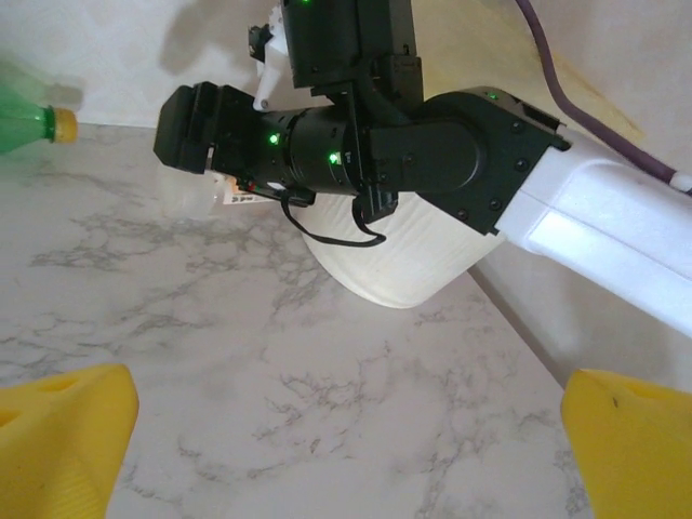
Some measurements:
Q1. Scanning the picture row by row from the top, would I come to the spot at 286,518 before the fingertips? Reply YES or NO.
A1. NO.

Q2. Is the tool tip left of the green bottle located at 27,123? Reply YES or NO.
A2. NO.

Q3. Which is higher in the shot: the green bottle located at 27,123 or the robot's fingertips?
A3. The green bottle located at 27,123.

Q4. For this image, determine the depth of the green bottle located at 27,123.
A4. 34.8 cm.

